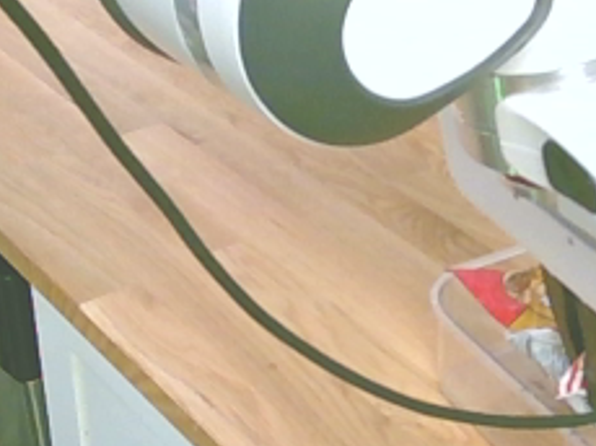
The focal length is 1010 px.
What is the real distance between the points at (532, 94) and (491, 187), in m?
0.12
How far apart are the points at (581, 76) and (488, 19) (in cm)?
7.1
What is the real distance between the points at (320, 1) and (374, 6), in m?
0.02
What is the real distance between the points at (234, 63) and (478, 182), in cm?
21.3
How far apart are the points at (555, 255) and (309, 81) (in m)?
0.19
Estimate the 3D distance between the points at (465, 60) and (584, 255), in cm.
14.2
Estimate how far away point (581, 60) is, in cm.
36.5
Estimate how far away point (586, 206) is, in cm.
36.9
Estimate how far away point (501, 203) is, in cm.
49.0
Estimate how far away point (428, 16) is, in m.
0.30
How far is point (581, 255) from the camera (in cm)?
43.1
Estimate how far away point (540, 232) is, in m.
0.46
